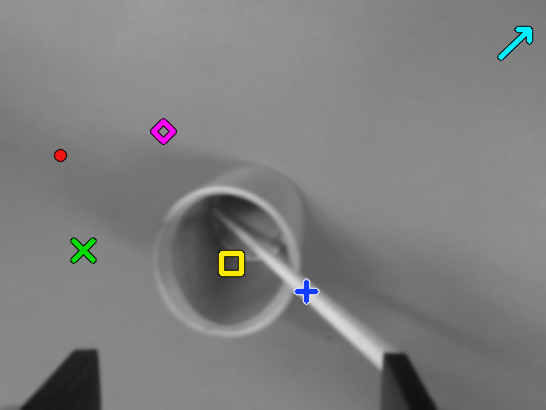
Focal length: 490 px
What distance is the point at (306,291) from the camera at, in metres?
0.230m.
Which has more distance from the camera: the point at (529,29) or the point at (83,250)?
The point at (83,250).
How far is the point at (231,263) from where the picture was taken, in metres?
0.361m.
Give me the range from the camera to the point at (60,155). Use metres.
0.387m.
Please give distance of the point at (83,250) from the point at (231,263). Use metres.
0.132m.
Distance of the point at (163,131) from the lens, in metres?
0.377m.
